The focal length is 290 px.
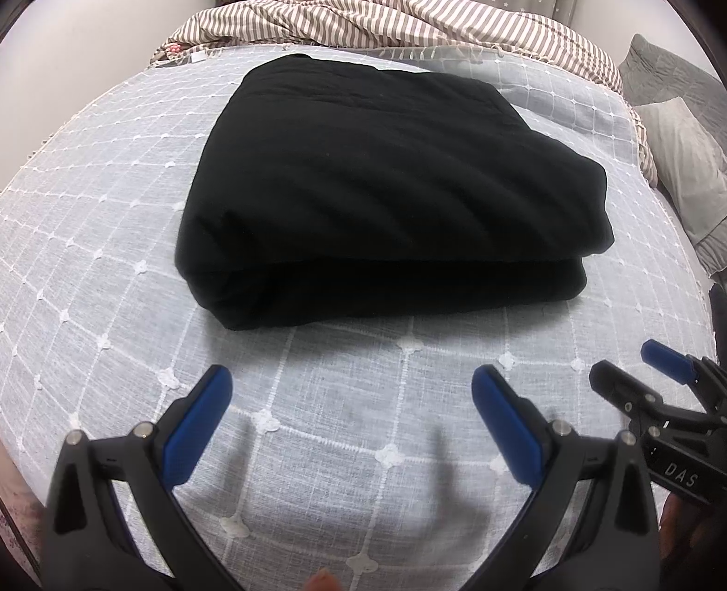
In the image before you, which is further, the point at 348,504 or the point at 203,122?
the point at 203,122

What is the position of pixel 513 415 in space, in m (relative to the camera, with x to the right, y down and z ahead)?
(0.050, 0.040, 0.080)

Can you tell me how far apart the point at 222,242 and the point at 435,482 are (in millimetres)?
166

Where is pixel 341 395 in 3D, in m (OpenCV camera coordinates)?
(-0.012, 0.057, 0.157)

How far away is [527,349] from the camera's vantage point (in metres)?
0.18

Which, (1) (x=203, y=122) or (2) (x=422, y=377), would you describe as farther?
(1) (x=203, y=122)

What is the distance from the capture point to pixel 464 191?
0.13 m

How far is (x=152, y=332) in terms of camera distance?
0.524 feet

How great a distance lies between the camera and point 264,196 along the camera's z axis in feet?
0.38

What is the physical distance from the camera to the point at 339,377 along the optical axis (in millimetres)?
162

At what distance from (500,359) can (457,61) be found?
0.71 metres

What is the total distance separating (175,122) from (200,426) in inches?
19.87

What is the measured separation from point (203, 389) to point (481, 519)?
163mm

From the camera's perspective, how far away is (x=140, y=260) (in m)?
0.19

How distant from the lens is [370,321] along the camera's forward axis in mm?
186

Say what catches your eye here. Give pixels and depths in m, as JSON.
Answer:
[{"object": "folded black garment", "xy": [390, 205], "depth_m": 0.125}]

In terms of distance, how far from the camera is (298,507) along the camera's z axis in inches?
4.63

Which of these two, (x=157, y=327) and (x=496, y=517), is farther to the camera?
(x=157, y=327)
